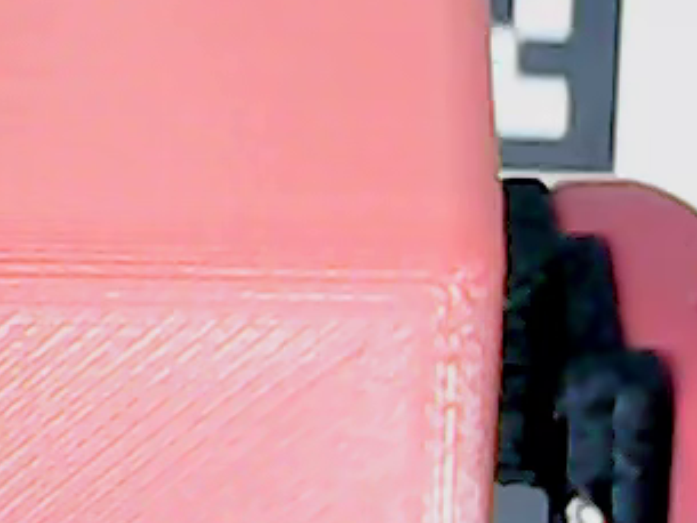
the orange cube at (177, 327) distance to camera (cm): 10
farther from viewpoint the spot at (599, 129) vs the spot at (373, 206): spot at (599, 129)
spatial distance the spot at (373, 206) to the spot at (469, 135) (cm): 1
lens-to-spot at (469, 135) distance (cm): 11
depth of the spot at (131, 133) (cm): 11
the spot at (17, 71) camera range (cm): 11
the spot at (110, 430) distance from lens (cm): 11
